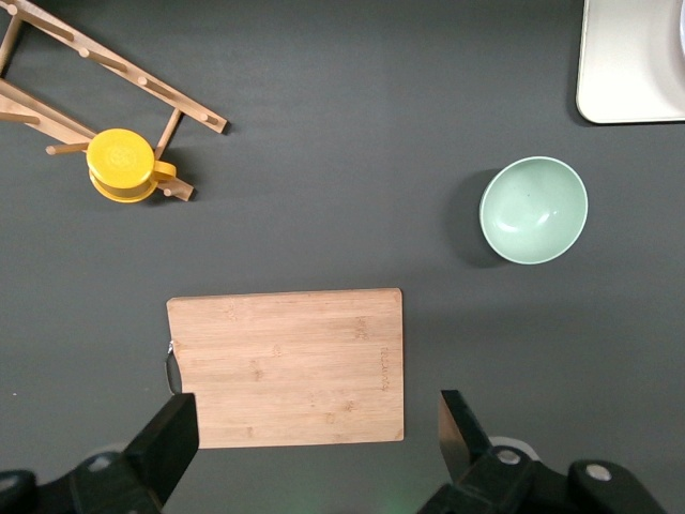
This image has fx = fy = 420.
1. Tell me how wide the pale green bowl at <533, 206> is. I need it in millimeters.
Edge to edge, the pale green bowl at <533, 206> spans 134 millimeters.
